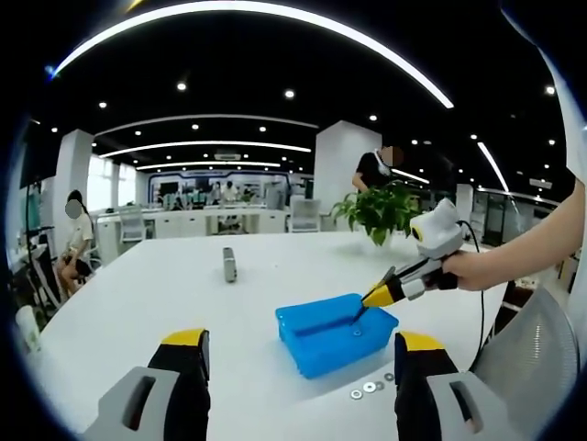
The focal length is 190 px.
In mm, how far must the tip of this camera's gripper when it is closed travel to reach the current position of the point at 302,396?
148

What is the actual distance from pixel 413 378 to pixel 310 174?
5.526 m

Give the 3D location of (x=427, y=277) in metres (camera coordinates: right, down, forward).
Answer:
(0.170, 0.051, 0.225)

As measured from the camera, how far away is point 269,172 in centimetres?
515.3

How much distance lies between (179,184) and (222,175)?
139.5cm

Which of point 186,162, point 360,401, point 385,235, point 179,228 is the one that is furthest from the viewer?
point 186,162

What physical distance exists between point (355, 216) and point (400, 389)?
0.768 meters

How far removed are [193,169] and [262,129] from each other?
248.3 centimetres

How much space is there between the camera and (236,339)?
27.7cm

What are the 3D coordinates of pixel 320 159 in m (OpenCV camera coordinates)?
(0.337, -1.706, 3.852)

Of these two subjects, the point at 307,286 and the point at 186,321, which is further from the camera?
the point at 307,286

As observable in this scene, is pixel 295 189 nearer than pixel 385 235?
No

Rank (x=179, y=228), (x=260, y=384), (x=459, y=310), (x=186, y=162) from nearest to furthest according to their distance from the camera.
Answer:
(x=260, y=384)
(x=459, y=310)
(x=179, y=228)
(x=186, y=162)

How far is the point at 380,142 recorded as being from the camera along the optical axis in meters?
3.394

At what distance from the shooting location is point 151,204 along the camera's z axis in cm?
455.5

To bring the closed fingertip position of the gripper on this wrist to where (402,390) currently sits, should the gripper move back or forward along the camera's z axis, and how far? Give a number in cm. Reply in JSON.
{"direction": "back", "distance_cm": 5.7}

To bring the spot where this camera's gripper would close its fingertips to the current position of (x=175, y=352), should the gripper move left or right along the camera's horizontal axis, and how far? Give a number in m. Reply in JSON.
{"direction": "left", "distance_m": 0.067}

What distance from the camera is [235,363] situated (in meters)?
0.225

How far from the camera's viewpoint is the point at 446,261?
8.53 inches

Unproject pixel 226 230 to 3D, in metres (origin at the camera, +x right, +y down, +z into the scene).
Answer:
(-1.899, -0.235, 4.408)

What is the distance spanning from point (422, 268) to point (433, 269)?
0.020m

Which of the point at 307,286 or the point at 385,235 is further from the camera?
the point at 385,235

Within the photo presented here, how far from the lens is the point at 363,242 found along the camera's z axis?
3.569ft

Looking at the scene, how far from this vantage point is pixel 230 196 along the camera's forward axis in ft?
15.748

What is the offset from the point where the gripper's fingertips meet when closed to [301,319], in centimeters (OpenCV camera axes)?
(-0.9, 7.7, 19.6)

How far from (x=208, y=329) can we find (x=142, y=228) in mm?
2740

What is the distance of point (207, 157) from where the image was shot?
4.746m
